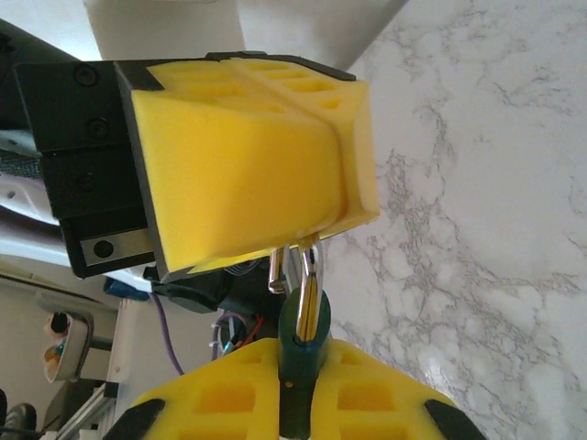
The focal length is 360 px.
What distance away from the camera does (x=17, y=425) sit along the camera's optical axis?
149.6 centimetres

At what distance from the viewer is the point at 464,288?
0.895 feet

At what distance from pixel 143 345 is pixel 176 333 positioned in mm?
142

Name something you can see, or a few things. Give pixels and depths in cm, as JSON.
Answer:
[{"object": "dark green padlock", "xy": [295, 376], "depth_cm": 7.6}]

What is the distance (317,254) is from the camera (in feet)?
0.222

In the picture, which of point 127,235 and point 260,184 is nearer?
point 260,184

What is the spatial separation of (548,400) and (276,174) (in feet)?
0.798

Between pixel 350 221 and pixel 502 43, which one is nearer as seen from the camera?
pixel 350 221

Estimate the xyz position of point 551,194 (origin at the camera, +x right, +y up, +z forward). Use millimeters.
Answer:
(182, 20, 251)

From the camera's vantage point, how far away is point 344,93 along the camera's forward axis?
70 millimetres

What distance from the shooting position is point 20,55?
156mm

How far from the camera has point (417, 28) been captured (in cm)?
44.1

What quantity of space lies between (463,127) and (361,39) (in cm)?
32.5

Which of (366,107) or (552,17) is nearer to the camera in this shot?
(366,107)

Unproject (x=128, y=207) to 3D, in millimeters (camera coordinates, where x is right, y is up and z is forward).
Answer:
(-55, 5, 121)

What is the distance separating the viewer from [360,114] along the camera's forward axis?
63 millimetres

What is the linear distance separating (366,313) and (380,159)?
6.76 inches

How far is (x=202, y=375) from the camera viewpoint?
2.87 inches
